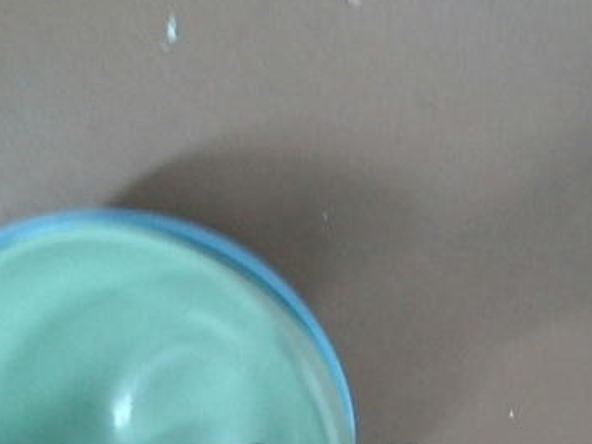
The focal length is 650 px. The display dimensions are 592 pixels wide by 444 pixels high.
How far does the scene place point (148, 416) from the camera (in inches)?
8.66

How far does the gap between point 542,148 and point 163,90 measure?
12.5cm

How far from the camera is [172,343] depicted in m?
0.215

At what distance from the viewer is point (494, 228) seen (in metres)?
0.214

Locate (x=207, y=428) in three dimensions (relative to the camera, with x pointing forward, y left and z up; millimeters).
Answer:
(218, 30, -69)

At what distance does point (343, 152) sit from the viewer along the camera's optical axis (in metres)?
0.212

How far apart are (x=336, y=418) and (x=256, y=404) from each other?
0.034 m

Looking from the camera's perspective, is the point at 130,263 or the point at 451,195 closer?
the point at 130,263

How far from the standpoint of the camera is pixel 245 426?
21.5cm

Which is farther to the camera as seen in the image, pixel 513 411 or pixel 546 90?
pixel 513 411

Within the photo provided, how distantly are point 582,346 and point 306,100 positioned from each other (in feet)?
0.430

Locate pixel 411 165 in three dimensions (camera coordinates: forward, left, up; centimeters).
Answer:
(21.1, -3.8, 1.9)

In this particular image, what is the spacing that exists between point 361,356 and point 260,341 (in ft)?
0.134

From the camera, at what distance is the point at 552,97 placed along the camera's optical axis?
0.667ft

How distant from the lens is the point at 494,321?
22.2cm

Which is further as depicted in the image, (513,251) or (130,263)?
(513,251)

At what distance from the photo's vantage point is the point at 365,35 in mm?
204

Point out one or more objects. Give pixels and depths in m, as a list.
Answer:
- blue bowl (316, 336): 0.205 m
